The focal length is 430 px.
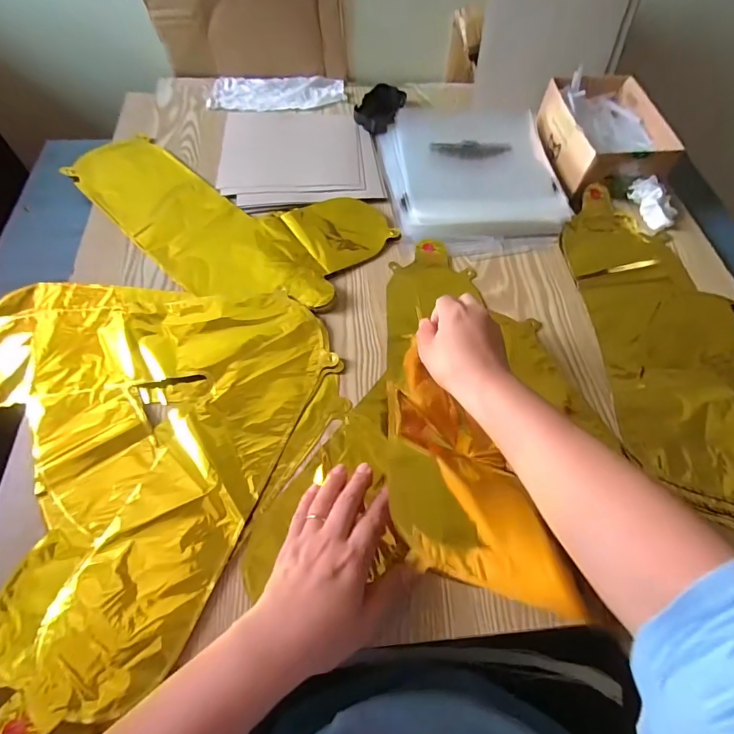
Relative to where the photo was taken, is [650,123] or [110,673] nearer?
[110,673]

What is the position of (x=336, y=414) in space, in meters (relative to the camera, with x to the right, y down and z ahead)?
(-0.030, 0.047, 0.424)

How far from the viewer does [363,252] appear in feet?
1.736

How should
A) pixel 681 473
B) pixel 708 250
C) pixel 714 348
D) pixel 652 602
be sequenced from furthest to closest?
1. pixel 708 250
2. pixel 714 348
3. pixel 681 473
4. pixel 652 602

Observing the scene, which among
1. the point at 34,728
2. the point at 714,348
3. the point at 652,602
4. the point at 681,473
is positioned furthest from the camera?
the point at 714,348

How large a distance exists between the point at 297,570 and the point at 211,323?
278 millimetres

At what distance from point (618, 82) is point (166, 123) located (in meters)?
0.696

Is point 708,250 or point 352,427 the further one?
point 708,250

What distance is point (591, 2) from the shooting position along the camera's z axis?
0.613 m

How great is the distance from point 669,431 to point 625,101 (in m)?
0.525

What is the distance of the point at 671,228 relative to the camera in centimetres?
57.7

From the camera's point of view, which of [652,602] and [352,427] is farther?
[352,427]

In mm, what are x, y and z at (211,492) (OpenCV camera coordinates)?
(-136, 110, 375)

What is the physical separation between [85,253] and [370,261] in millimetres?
350

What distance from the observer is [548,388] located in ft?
1.466

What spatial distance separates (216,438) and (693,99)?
3.710 ft

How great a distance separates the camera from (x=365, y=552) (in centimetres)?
31.9

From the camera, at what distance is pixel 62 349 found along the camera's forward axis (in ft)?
1.479

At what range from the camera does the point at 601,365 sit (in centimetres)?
46.3

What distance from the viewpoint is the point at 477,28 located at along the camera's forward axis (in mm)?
660

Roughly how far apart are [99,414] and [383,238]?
0.368 m

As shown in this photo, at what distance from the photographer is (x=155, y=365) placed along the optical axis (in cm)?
43.8

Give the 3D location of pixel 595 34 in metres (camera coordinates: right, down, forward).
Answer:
(0.338, -0.492, 0.634)
